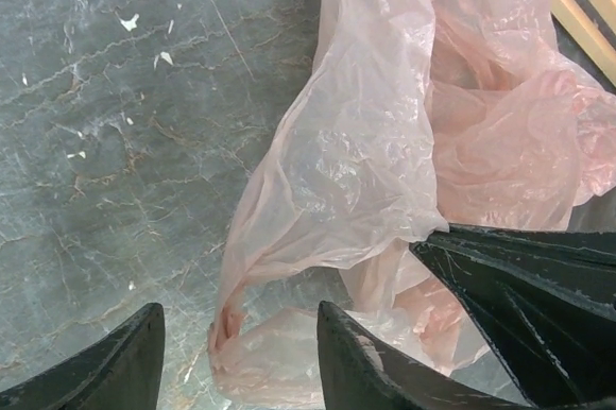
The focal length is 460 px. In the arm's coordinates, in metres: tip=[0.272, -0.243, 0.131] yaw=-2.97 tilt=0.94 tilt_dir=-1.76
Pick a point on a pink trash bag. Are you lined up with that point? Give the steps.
Pink trash bag: at (448, 124)
Where the gripper would land, going straight down: (227, 310)
Gap right in the image ≈ 0.145 m
Gap up in the image ≈ 0.087 m
Image right, in the arm's axes = (cos(yaw), sin(yaw)) = (cos(-2.97), sin(-2.97)) = (-0.985, -0.171)
Image up, in the arm's axes = (-sin(yaw), cos(yaw)) = (0.171, -0.985)
Move = gap right × image right + gap up × image up = 0.145 × (-0.985, -0.171) + 0.087 × (0.171, -0.985) = (-0.128, -0.110) m
Target = tip + move = (0.272, -0.243) + (-0.128, -0.110) = (0.144, -0.353) m
Length of the move = √((-0.128)² + (-0.110)²) = 0.169 m
Lined up (within 0.02 m)? 0.169 ≥ 0.02, so no
